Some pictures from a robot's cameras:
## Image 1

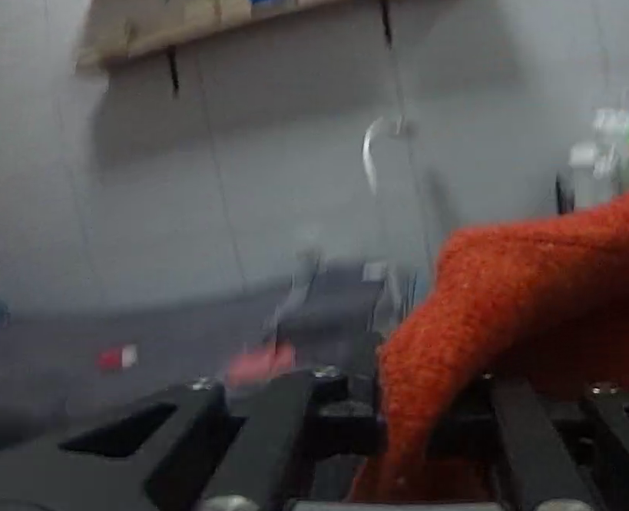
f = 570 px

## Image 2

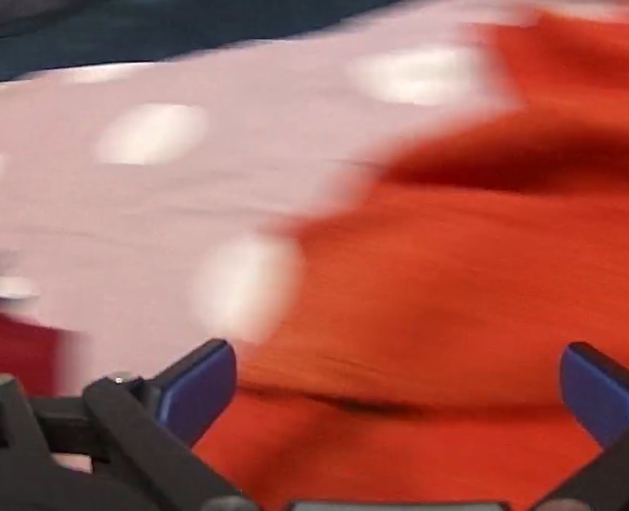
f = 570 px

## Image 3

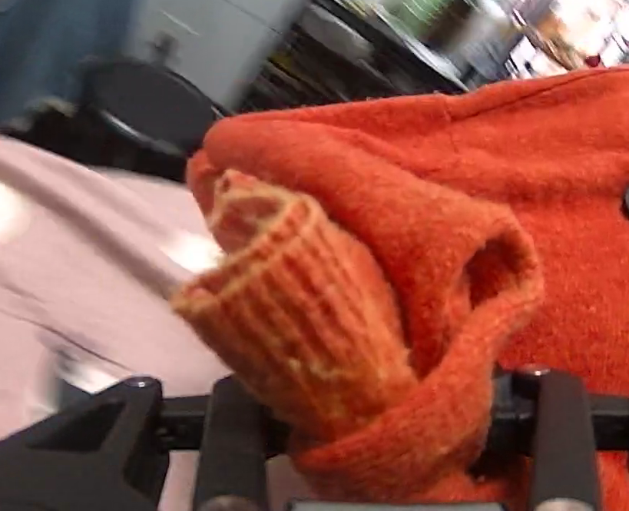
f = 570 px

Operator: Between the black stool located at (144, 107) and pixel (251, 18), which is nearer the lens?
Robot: The black stool located at (144, 107).
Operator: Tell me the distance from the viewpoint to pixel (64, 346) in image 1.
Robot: 164 cm.
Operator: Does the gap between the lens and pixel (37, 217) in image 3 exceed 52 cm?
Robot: No.
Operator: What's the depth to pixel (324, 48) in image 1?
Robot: 149 cm.
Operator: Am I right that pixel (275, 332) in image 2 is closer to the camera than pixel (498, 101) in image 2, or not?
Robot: Yes.
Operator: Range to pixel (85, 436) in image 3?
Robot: 9 cm.
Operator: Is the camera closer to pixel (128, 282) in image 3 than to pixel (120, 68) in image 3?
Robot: Yes.
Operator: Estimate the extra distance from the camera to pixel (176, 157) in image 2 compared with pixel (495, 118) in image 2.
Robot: 12 cm.
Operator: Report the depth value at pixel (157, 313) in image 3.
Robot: 36 cm.
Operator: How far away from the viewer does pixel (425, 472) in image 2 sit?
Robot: 20 cm.
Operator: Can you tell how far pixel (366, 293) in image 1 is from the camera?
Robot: 125 cm.
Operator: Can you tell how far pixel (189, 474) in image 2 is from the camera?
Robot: 7 cm.
